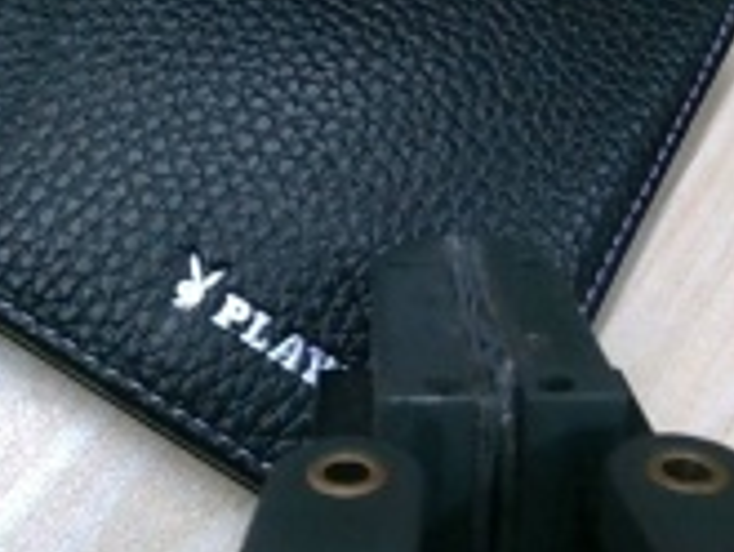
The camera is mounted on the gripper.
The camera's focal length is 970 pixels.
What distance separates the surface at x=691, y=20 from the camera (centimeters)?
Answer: 13.7 centimeters
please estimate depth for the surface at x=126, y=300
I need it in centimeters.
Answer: 11.3 centimeters
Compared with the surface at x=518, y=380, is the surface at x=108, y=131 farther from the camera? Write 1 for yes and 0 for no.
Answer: 1
